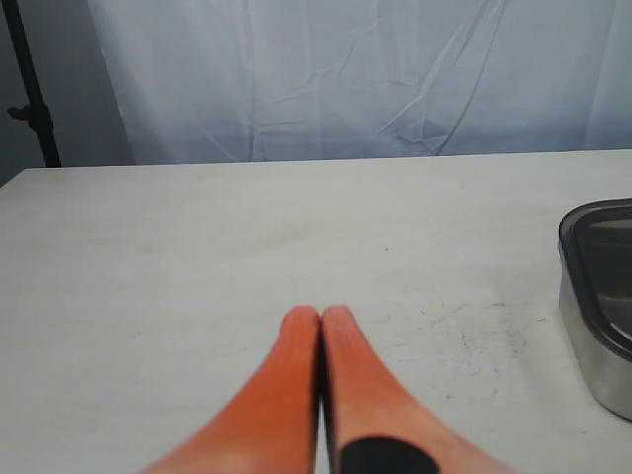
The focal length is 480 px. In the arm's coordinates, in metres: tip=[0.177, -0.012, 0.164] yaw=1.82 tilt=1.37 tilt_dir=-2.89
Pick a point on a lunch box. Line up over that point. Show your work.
Lunch box: pixel (597, 297)
Spot straight below the gripper: below the image
Gap right in the image ≈ 0.182 m
Gap up in the image ≈ 0.155 m
Image right, in the arm's axes = (cos(yaw), sin(yaw)) = (cos(1.82), sin(1.82)) = (-0.247, 0.969)
Image up, in the arm's axes = (-sin(yaw), cos(yaw)) = (-0.969, -0.247)
Move = gap right × image right + gap up × image up = 0.182 × (-0.247, 0.969) + 0.155 × (-0.969, -0.247) = (-0.195, 0.138) m
New position = tip + move = (0.177, -0.012) + (-0.195, 0.138) = (-0.018, 0.126) m
Length of the move = √((-0.195)² + 0.138²) = 0.239 m
Lined up to begin with (within 0.02 m)? 0.239 ≥ 0.02, so no
